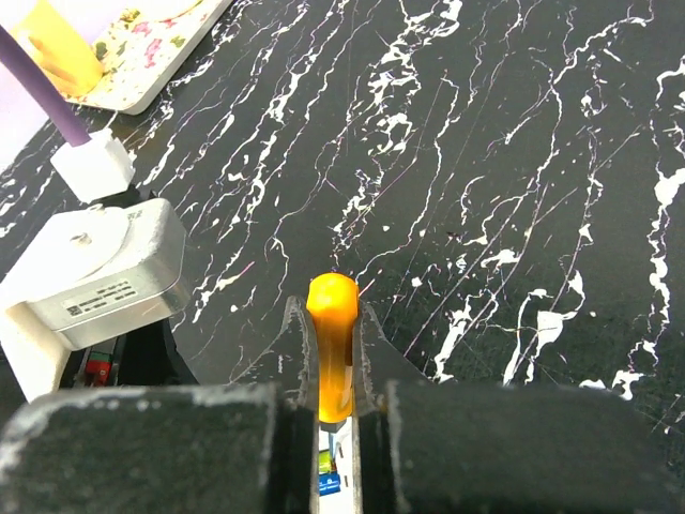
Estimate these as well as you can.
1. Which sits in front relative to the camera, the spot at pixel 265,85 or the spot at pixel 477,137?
the spot at pixel 477,137
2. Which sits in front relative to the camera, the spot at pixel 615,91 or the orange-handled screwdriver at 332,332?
the orange-handled screwdriver at 332,332
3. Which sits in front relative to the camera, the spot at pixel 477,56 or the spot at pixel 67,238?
the spot at pixel 67,238
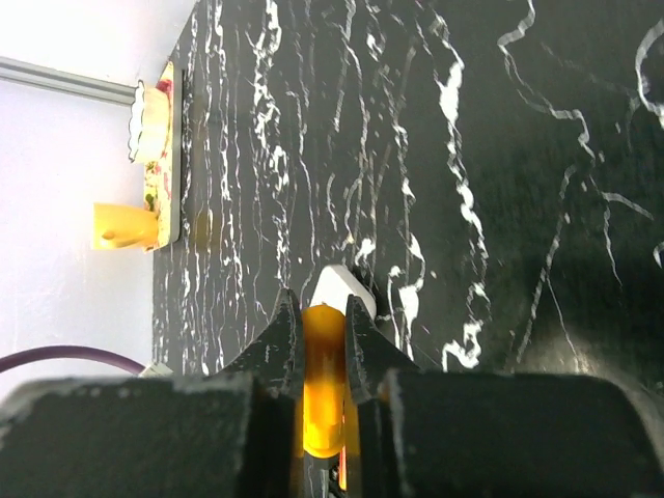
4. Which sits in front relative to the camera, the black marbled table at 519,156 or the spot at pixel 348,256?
the black marbled table at 519,156
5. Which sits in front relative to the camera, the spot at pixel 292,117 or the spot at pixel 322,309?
the spot at pixel 322,309
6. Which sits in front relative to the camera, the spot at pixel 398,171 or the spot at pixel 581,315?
the spot at pixel 581,315
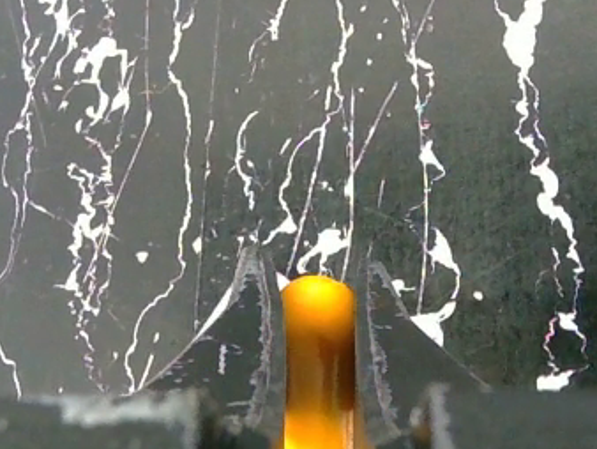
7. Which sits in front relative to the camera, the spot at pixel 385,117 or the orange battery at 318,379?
the orange battery at 318,379
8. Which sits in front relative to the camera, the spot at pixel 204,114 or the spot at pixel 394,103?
the spot at pixel 394,103
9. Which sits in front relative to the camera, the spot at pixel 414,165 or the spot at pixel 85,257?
the spot at pixel 414,165
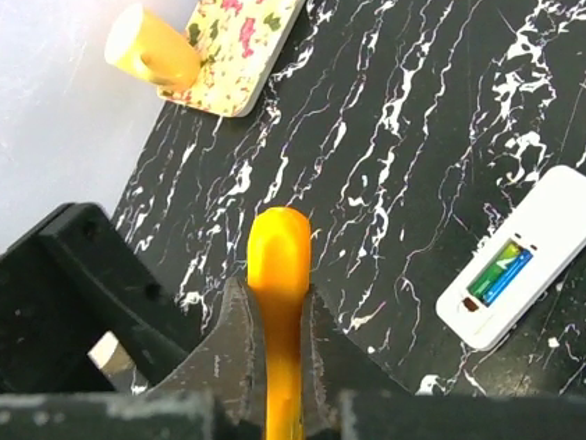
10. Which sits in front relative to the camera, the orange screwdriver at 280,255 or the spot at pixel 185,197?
the orange screwdriver at 280,255
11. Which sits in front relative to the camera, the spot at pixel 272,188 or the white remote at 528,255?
the white remote at 528,255
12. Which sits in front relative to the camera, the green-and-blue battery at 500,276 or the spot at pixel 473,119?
the green-and-blue battery at 500,276
